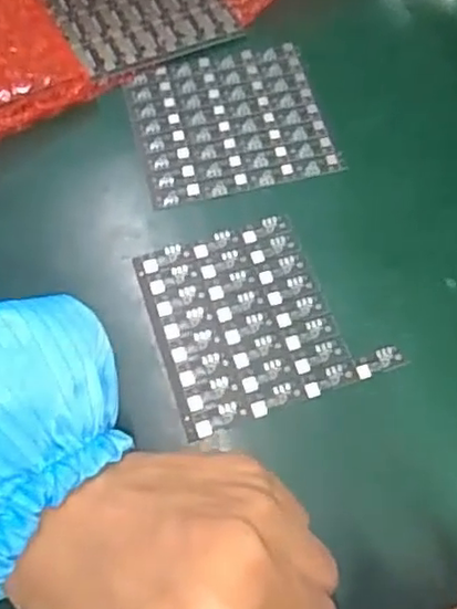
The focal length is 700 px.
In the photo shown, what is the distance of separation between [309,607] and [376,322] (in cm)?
13.7

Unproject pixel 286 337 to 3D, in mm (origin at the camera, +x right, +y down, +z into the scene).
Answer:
(27, 15, 322)

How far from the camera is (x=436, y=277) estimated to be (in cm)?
33.6

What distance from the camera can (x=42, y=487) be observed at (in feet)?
0.76

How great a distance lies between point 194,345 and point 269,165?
10.7 cm

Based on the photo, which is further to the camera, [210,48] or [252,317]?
[210,48]

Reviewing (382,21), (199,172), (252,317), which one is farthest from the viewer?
(382,21)

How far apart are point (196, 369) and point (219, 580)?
0.12 m

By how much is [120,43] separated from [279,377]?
0.714ft

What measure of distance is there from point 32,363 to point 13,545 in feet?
0.19

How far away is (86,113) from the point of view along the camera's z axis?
38.4 centimetres

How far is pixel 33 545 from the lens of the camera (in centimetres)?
23.4

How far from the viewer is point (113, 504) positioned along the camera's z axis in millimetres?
232

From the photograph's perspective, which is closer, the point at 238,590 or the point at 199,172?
the point at 238,590

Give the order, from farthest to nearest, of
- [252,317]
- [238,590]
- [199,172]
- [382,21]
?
[382,21] → [199,172] → [252,317] → [238,590]

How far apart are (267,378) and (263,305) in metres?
0.04

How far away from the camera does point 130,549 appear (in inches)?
8.57

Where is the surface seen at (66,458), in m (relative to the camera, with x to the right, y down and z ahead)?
(-0.051, 0.049, 0.240)

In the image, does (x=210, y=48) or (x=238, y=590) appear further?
(x=210, y=48)

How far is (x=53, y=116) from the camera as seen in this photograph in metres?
0.38

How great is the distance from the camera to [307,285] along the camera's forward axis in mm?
333

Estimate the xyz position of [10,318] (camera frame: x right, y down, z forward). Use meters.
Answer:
(-0.072, 0.004, 0.247)

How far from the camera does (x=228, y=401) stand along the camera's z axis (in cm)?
30.9
